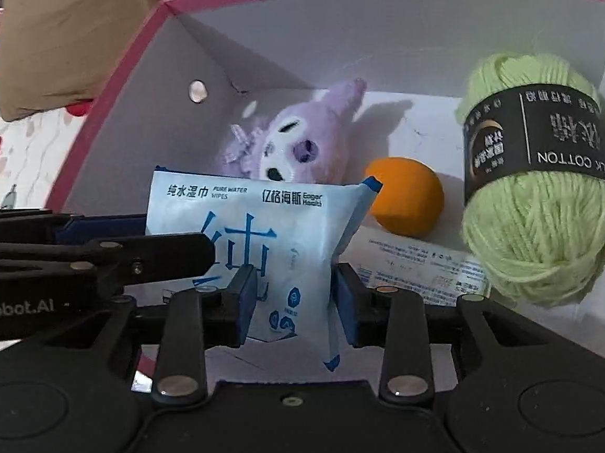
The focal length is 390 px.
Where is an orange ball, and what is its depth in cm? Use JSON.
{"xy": [408, 204], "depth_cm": 18.9}
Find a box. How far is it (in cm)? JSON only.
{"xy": [411, 28], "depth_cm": 19.0}
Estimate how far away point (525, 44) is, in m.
0.162
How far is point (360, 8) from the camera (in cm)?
19.1
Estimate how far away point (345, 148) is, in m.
0.227
